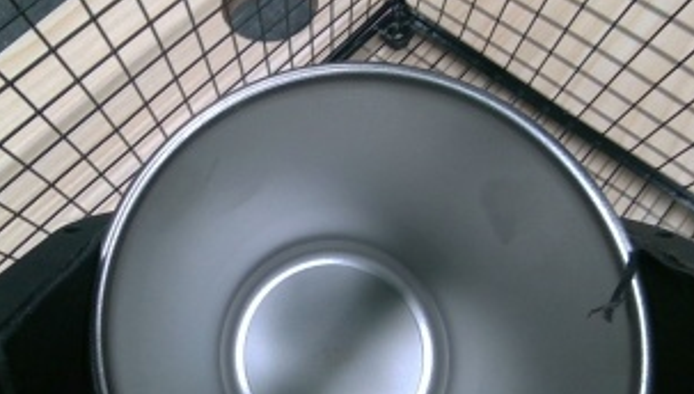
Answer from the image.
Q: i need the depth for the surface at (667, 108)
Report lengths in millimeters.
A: 241 mm
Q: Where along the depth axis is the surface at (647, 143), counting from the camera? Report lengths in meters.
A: 0.214 m
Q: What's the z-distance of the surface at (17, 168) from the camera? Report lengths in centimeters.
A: 21.8 cm
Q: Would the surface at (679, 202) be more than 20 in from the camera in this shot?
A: nope
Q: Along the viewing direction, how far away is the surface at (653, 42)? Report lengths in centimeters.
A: 25.5 cm
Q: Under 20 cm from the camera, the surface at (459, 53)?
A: nope
